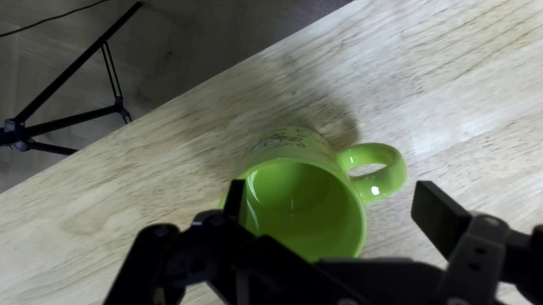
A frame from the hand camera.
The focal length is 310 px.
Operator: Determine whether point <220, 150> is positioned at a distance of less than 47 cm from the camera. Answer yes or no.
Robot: Yes
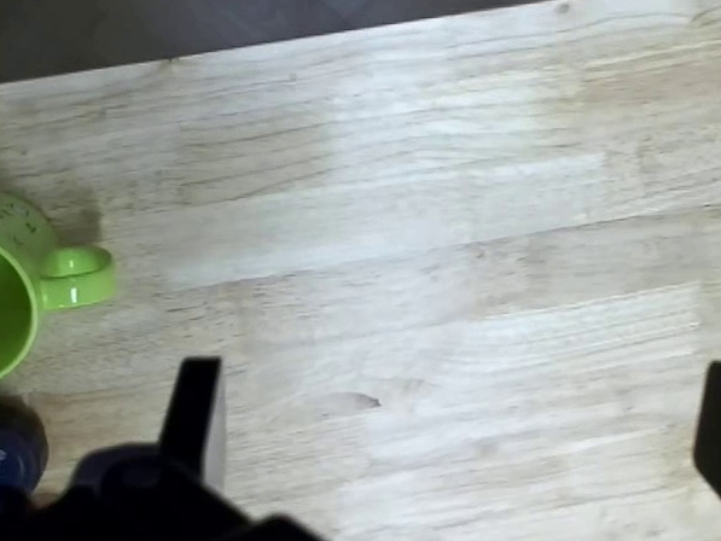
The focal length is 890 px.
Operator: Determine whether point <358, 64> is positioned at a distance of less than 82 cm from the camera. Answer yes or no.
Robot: Yes
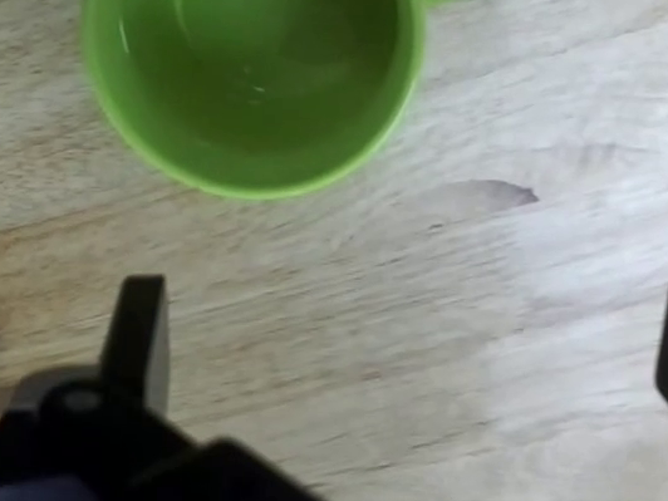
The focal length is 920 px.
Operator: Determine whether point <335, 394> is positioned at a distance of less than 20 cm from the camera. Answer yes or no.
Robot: No
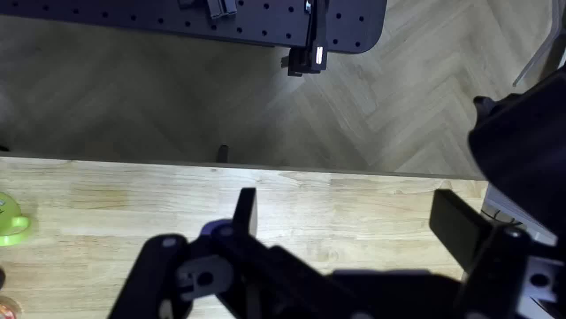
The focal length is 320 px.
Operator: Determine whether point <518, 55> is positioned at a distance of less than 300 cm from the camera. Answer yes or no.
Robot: Yes
